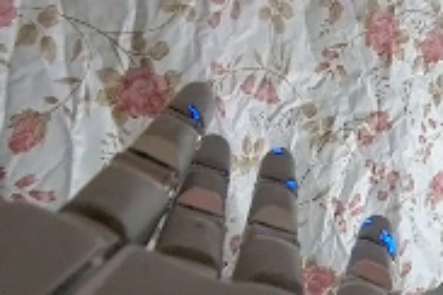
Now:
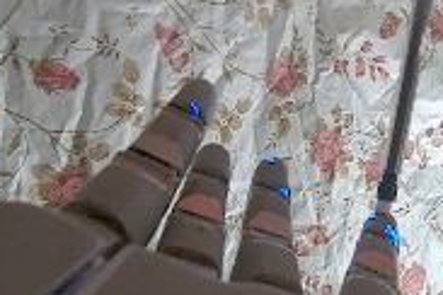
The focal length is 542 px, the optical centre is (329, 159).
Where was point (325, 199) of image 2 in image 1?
[384, 83]
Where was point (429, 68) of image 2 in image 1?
out of view
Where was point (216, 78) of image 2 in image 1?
out of view
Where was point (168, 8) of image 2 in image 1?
out of view
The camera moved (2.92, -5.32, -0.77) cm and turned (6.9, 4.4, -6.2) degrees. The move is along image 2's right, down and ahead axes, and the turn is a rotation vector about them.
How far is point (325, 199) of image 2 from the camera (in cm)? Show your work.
Match in image 1: (384, 83)
Lens distortion: small, but non-square pixels can throw off triangulation
Depth ≈ 76.7 cm
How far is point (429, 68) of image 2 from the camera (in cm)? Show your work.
Match in image 1: out of view, so can't triangulate
Depth ≈ 83.6 cm
